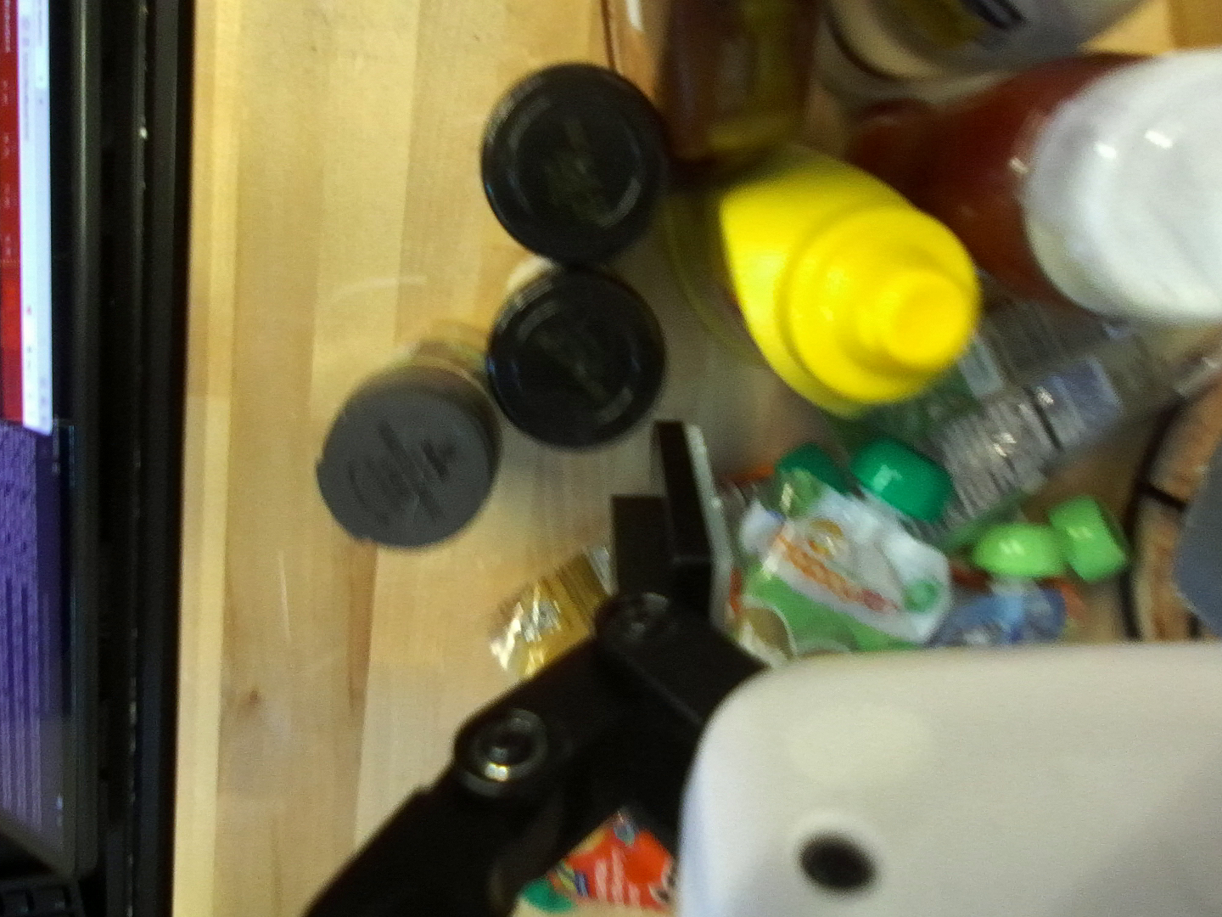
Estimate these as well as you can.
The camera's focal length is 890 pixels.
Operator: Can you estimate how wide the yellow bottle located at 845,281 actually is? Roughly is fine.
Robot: 2 inches.
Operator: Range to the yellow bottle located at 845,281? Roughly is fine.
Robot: 7 inches.
